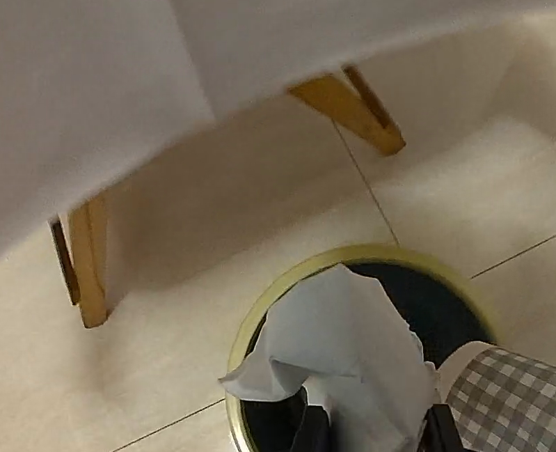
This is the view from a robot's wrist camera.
<question>depth from camera for point [159, 286]
[centimetres] Roughly is fine.</question>
<answer>61 centimeters.</answer>
<question>Tell me if point [110, 434] is nearer to the camera than 76 centimeters.</question>
<answer>Yes.</answer>
<question>Check: point [289, 158] nearer than 36 centimeters to camera?</question>
<answer>No.</answer>
<question>How far from point [405, 63] is point [110, 434]? [centimetres] Roughly is fine.</question>
<answer>76 centimeters.</answer>
<question>depth from camera for point [405, 63]
[centimetres] Roughly is fine.</question>
<answer>69 centimeters.</answer>
<question>What distance separates point [327, 125] from the camera? [centimetres] Roughly is fine.</question>
<answer>66 centimeters.</answer>
<question>What is the true 3D distance from point [289, 158] to point [136, 221]? [centimetres] Roughly is fine.</question>
<answer>25 centimeters.</answer>
<question>Work out how far point [136, 221] is from the camera's viewpoint. [centimetres] Roughly is fine.</question>
<answer>65 centimeters.</answer>
